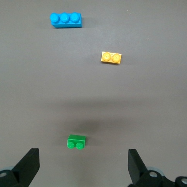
Question: In image space from the wrist cam, does the gripper go up or down toward the yellow block at pixel (111, 58)?
Options: down | up
Answer: up

Question: To center the gripper on the green brick at pixel (76, 141), go left or right?
Options: right | left
Answer: left

Question: Estimate the sideways and vertical offset of the blue brick at pixel (66, 20) from the gripper's line of sight.
Options: left by 76 millimeters, up by 266 millimeters | right by 76 millimeters, down by 266 millimeters | right by 76 millimeters, up by 266 millimeters | left by 76 millimeters, down by 266 millimeters
Answer: left by 76 millimeters, up by 266 millimeters

Question: Tell me if the yellow block at pixel (111, 58) is further right than the fingers.
Options: Yes | No
Answer: Yes

Question: How far forward along the approach axis does the green brick at pixel (76, 141) sit relative to the gripper's fingertips?
Options: 559 millimeters | 371 millimeters
Answer: 371 millimeters

